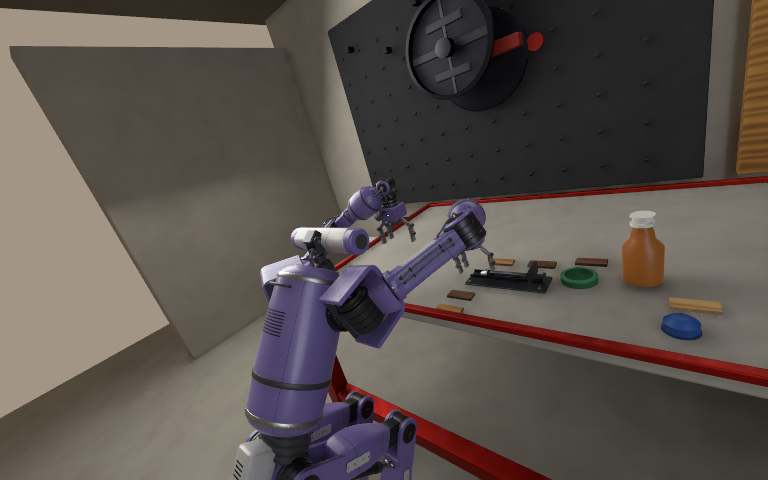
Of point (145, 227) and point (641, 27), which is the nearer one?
point (641, 27)

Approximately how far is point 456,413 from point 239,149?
2.981 meters

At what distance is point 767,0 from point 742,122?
0.533 metres

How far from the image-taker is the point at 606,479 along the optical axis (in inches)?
46.32

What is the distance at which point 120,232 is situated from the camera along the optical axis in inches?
95.16

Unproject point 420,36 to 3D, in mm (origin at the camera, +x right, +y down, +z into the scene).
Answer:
(265, -1476, 2233)

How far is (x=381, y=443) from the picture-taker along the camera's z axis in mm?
997

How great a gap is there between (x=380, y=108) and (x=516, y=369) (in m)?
2.420

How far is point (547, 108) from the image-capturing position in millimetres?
2093

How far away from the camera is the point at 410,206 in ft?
10.937

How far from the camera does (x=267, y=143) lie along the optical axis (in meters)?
3.320

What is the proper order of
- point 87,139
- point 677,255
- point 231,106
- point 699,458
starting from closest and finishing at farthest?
point 677,255 < point 699,458 < point 87,139 < point 231,106

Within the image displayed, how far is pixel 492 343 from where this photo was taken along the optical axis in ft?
6.555

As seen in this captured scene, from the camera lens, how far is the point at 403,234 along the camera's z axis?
205.8 centimetres

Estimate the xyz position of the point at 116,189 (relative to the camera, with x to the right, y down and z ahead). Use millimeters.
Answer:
(-2083, -393, 2397)

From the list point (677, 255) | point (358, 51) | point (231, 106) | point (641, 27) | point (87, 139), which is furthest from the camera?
point (231, 106)

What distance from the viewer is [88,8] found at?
2423 millimetres

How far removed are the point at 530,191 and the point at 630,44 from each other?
1009 mm

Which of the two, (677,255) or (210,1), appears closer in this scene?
(677,255)

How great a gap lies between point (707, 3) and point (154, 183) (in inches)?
146.82

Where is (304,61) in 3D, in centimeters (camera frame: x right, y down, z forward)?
(-87.5, -196.4, 338.8)

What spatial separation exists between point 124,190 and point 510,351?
307.5 cm

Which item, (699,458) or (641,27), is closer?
(699,458)
